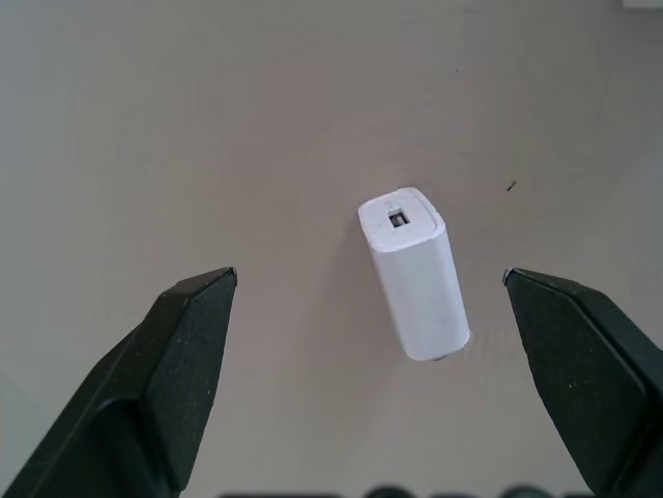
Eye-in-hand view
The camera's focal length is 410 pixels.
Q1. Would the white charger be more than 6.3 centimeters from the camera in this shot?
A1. Yes.

